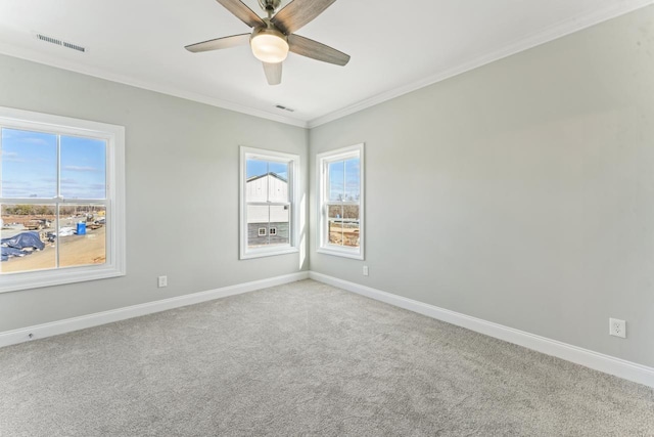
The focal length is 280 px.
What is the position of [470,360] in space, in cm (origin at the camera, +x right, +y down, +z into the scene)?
(117, 115, 230)

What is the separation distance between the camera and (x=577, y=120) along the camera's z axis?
2.23 meters

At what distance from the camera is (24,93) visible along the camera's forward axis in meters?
2.63

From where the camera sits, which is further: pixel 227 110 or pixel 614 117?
pixel 227 110

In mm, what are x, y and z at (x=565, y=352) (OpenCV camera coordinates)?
(1935, 1085, 2297)

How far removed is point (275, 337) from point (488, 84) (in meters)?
3.19

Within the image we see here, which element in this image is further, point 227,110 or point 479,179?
point 227,110

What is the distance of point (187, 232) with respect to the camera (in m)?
3.62

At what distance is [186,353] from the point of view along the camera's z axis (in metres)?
2.43

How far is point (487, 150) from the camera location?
2758mm

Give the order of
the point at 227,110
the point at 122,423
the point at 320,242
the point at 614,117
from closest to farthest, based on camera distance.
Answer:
the point at 122,423
the point at 614,117
the point at 227,110
the point at 320,242

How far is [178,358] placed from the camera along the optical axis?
2.34 metres

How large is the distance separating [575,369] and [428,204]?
1.87 meters

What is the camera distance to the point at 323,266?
4.69 meters

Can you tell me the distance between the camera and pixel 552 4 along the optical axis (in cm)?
206

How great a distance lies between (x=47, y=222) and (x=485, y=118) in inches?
176

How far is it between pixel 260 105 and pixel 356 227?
2.24 m

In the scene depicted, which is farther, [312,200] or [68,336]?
[312,200]

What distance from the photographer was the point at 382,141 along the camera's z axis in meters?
3.75

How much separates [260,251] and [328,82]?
2.56 m

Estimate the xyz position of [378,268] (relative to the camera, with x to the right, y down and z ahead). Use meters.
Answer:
(0.70, 0.68, 3.82)

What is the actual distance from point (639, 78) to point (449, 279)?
216cm

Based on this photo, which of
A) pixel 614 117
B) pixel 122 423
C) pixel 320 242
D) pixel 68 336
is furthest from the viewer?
pixel 320 242
